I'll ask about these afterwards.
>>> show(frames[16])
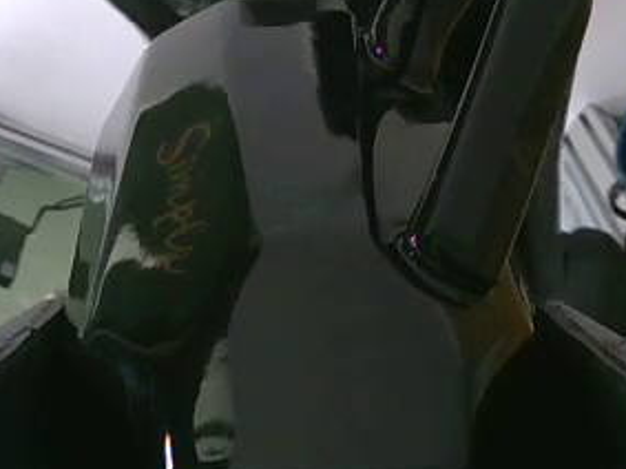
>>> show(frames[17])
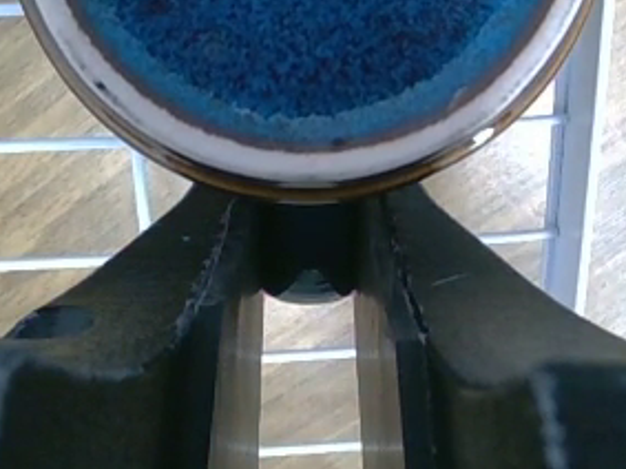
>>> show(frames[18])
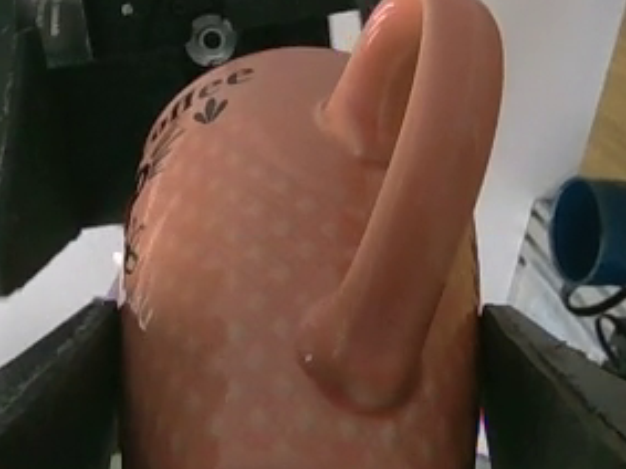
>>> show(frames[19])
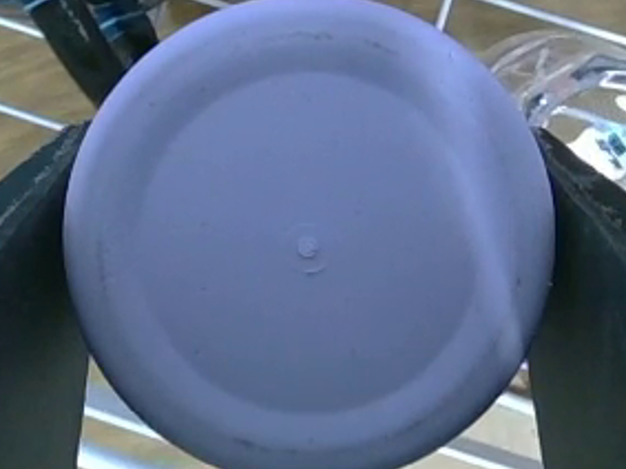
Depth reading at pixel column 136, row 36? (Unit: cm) 21.7 centimeters
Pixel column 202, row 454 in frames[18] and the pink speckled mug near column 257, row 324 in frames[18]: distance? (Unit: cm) 1.9 centimeters
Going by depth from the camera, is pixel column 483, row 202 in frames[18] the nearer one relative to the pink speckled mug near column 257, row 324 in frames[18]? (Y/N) N
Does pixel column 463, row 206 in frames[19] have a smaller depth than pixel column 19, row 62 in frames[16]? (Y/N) Y
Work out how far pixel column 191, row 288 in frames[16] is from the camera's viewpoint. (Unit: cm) 11.4 centimeters
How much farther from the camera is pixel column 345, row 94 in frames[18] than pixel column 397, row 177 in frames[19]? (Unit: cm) 3.4 centimeters
